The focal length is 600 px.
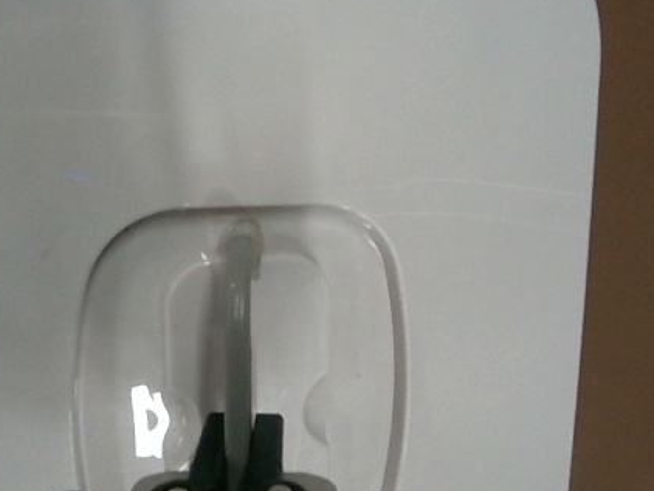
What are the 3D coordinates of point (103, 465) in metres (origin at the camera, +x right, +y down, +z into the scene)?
(-0.064, 0.063, 0.168)

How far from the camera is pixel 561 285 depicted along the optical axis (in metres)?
0.199

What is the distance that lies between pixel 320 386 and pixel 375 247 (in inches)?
1.77

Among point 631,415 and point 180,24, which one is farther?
point 631,415

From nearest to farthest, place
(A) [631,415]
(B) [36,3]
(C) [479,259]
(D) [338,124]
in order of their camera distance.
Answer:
(B) [36,3] → (D) [338,124] → (C) [479,259] → (A) [631,415]

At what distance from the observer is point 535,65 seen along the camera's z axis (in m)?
0.181

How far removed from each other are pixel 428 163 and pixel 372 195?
0.019m

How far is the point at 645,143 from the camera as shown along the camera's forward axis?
0.390 meters

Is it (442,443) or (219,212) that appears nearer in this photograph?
(219,212)

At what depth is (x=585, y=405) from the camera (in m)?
0.405

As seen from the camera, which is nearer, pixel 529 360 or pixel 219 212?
pixel 219 212

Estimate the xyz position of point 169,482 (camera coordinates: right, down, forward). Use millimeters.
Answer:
(-32, 48, 120)

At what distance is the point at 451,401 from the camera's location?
19.4 centimetres

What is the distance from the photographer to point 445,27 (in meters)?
0.172

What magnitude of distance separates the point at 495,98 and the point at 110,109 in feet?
0.356

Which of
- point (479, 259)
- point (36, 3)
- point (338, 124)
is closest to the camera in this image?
point (36, 3)

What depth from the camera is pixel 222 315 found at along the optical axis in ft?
0.550

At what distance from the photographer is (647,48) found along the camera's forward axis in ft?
1.251

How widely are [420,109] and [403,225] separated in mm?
34

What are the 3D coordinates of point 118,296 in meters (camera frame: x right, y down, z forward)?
(-0.057, 0.014, 0.161)

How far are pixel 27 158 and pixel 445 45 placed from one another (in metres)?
0.118

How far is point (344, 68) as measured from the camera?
6.52 inches

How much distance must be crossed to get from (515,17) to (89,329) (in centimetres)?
15.0
